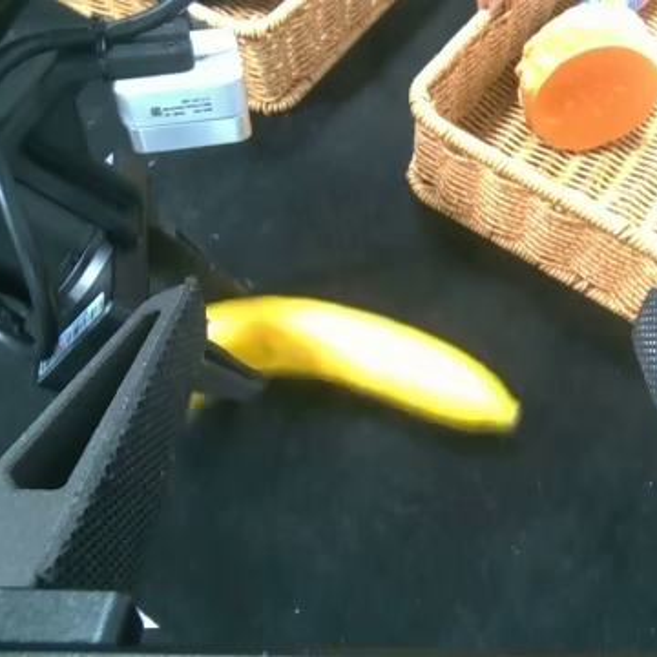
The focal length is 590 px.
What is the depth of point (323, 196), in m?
0.370
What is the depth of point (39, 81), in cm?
18.9
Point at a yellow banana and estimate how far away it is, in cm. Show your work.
Location: (309, 338)
Edges: (354, 390), (375, 314)
Apparent size = sqrt((375 - 354)^2 + (390 - 314)^2) = 79 px
Real size ≈ 3.8 cm
Depth = focal length * real size / apparent size = 590 * 3.8 / 79 = 28.4 cm
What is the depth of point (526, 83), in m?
0.333
